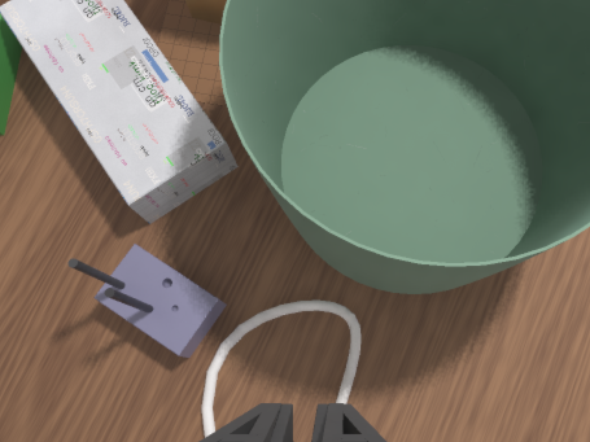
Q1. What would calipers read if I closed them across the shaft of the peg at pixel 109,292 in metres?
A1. Approximately 0.005 m

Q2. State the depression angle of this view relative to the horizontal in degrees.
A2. Approximately 74 deg

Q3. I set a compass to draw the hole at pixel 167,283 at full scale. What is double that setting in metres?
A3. Approximately 0.006 m

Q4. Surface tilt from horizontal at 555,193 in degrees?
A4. Approximately 85 deg

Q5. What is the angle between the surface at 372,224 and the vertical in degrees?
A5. Approximately 90 deg

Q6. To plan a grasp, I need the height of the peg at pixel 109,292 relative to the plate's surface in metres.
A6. Approximately 0.061 m

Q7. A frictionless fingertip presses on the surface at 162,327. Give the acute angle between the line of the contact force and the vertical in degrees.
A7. Approximately 0 deg

